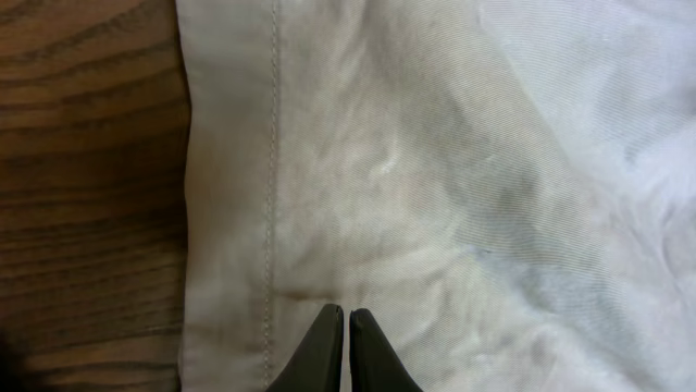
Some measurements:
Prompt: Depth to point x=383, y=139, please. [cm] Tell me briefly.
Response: The depth of point x=383, y=139 is 12.3 centimetres.

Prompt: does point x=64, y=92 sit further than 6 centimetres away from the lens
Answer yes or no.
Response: yes

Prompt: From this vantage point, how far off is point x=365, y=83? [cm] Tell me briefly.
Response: Measured from the camera, point x=365, y=83 is 11.9 centimetres away.

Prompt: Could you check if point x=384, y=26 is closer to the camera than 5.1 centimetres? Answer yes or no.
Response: no

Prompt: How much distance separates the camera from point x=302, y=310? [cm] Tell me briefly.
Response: Looking through the camera, point x=302, y=310 is about 12.6 centimetres away.

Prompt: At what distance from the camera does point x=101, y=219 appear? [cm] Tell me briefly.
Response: In camera coordinates, point x=101, y=219 has a depth of 10.8 centimetres.

